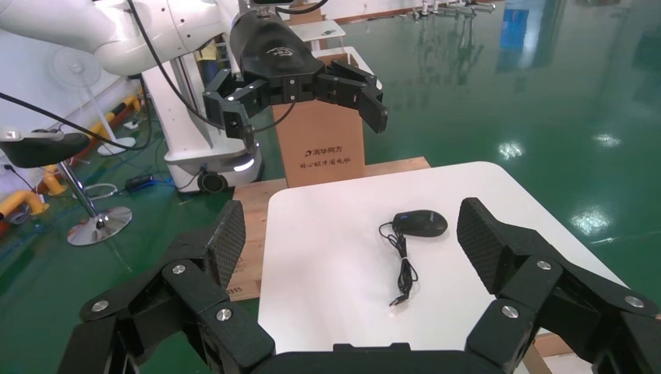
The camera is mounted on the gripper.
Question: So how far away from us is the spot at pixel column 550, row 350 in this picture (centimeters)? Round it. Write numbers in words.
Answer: forty-four centimetres

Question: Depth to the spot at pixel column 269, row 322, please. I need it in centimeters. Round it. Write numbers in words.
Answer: fifty-seven centimetres

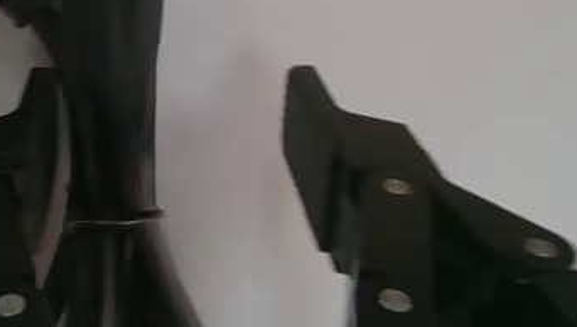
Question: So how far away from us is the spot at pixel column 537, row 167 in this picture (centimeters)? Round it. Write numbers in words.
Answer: twenty-three centimetres

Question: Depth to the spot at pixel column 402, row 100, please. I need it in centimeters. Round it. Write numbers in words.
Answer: twenty-one centimetres

